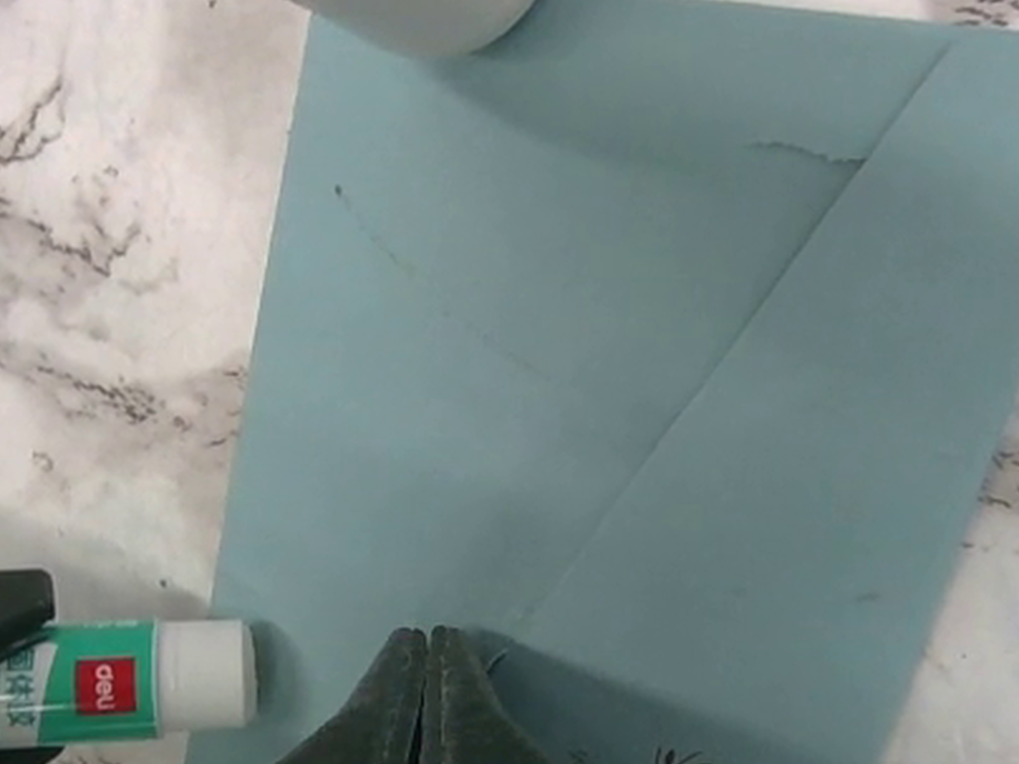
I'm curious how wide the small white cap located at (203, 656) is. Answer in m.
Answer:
0.015 m.
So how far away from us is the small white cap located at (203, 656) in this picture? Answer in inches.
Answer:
6.2 in.
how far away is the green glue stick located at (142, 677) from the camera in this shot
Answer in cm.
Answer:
15.4 cm.
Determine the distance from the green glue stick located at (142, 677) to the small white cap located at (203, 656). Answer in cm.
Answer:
1.0 cm.
